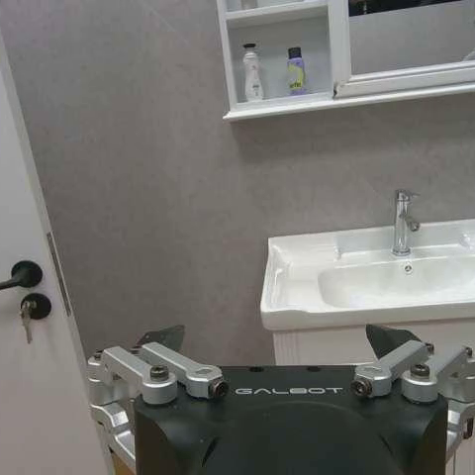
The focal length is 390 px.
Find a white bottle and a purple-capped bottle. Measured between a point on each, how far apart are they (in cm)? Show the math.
White bottle: pixel (252, 74), depth ≈ 103.8 cm
Purple-capped bottle: pixel (296, 72), depth ≈ 101.7 cm
Gap across the image ≈ 11.5 cm
Depth gap = 103.8 - 101.7 = 2.1 cm
Distance = sqrt(gap across the image^2 + depth gap^2) = sqrt(11.5^2 + 2.1^2) = 11.7 cm
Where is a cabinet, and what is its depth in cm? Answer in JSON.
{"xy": [274, 104], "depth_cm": 103.0}
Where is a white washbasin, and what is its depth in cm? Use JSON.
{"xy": [333, 308], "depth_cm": 75.2}
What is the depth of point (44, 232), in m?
0.67
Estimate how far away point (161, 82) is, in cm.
113.3
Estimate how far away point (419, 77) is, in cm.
97.1
